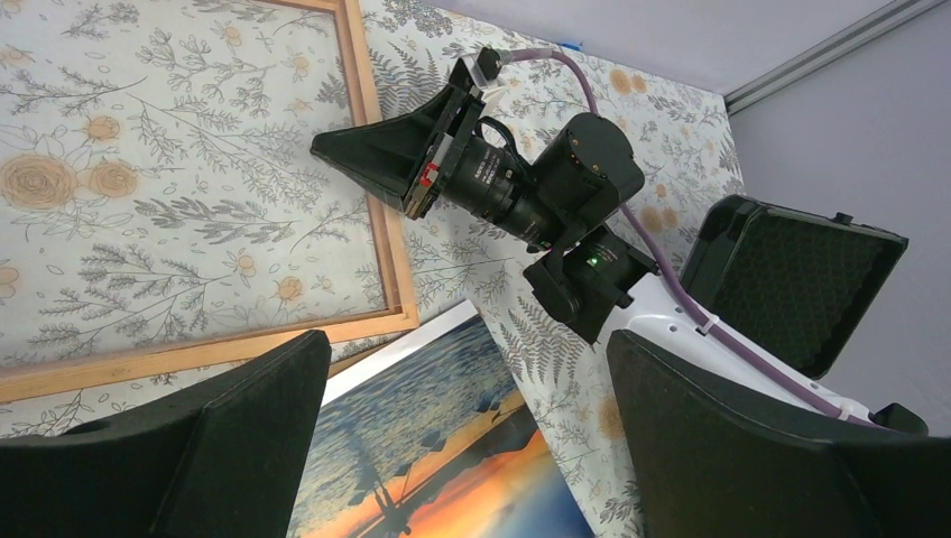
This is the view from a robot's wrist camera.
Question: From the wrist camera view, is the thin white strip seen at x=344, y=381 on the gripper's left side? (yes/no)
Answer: Yes.

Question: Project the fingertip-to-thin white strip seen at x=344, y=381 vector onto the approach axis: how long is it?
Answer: In the pointing direction, the distance still to close between the jaws and the thin white strip seen at x=344, y=381 is 0.100 m.

